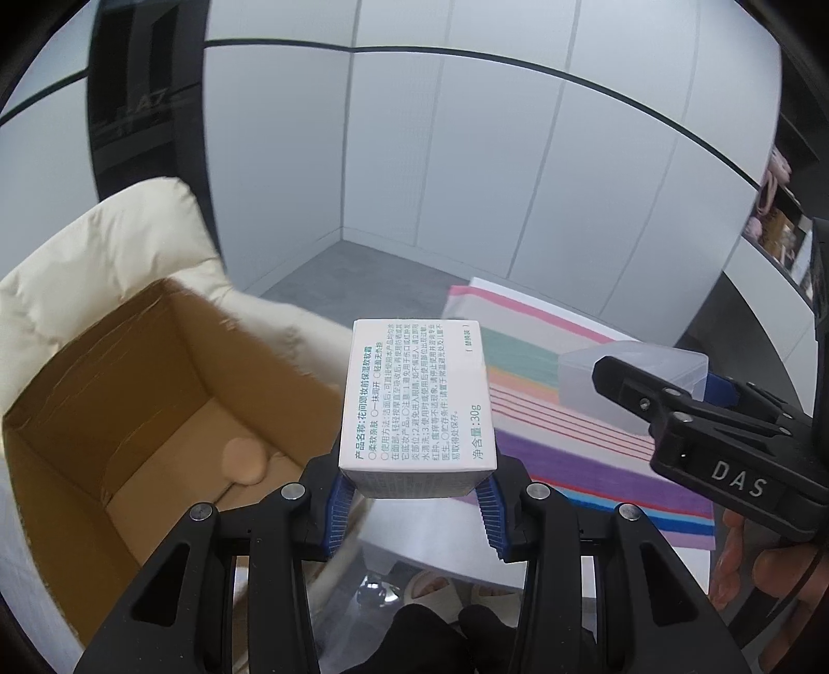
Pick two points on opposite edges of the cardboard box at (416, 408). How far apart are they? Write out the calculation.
Actual size ≈ 4.1 cm
Endpoints: (344, 408), (490, 408)
Size in pixels = 490 − 344 = 146 px
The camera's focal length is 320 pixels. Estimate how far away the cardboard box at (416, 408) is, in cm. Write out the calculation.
Distance = focal length × actual size / size in pixels = 320 × 4.1 / 146 = 9.0 cm
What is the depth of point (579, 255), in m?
1.161
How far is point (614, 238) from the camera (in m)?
1.040
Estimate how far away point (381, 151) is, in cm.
123.3
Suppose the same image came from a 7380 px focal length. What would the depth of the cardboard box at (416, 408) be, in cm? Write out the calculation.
Distance = focal length × actual size / size in pixels = 7380 × 4.1 / 146 = 207.2 cm
